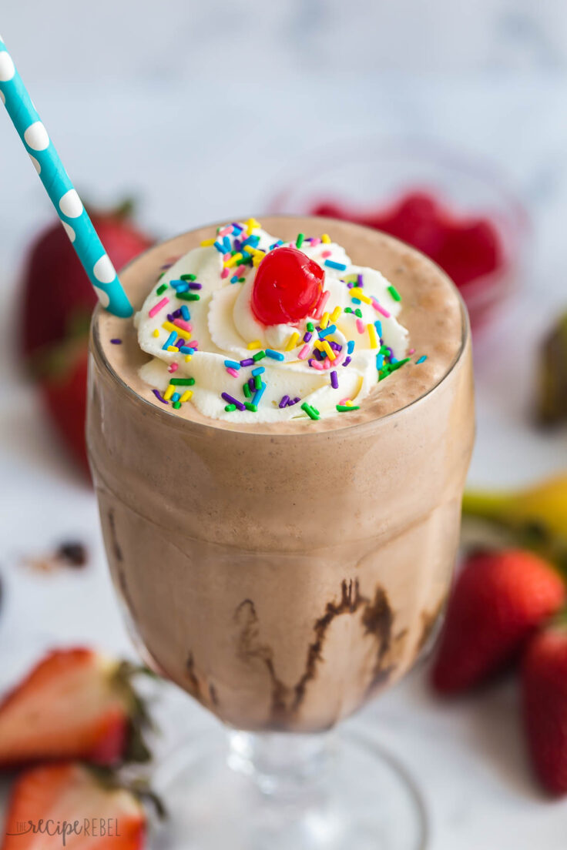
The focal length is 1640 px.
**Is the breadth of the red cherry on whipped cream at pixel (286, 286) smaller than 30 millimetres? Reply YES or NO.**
YES

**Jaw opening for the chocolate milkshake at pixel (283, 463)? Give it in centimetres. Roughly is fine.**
about 8 centimetres

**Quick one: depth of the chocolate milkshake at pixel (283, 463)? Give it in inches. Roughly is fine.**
about 13 inches

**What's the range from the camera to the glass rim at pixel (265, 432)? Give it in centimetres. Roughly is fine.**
about 34 centimetres

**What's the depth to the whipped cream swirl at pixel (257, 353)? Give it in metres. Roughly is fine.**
about 0.35 metres

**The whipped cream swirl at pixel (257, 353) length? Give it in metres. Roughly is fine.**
about 0.06 metres

